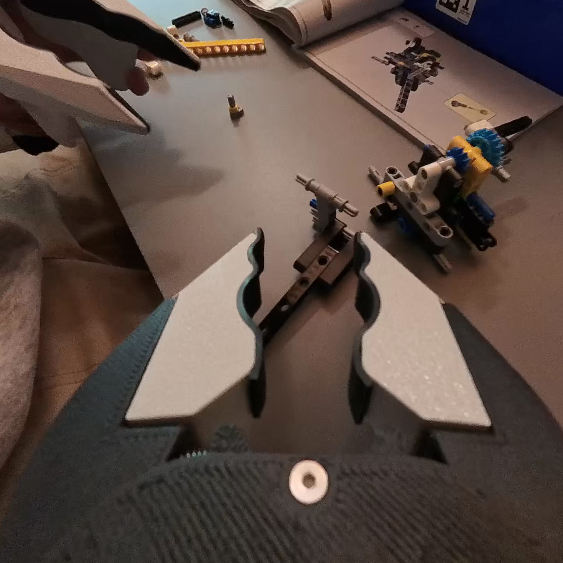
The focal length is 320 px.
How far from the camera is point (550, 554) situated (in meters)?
0.042

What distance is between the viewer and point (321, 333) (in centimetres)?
16.9

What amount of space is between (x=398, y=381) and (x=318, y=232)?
13.6 cm

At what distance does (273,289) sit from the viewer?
0.182 metres

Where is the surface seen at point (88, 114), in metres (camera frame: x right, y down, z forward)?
(-0.093, -0.083, 0.161)

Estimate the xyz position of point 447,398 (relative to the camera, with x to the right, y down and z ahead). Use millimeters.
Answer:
(35, 24, 65)

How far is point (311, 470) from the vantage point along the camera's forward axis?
54mm

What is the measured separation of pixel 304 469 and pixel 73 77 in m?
0.191

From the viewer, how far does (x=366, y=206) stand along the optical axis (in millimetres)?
200

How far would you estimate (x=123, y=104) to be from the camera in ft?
0.531

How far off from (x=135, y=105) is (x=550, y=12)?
1.057 feet

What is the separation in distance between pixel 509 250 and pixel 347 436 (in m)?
0.142

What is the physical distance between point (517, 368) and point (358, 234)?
10.9 cm

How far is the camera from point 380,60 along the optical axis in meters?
0.260

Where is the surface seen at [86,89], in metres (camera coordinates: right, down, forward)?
(-0.092, -0.092, 0.156)

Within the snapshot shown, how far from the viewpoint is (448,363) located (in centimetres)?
7.2

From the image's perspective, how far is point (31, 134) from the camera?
239 millimetres

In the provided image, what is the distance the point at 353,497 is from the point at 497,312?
0.157 m
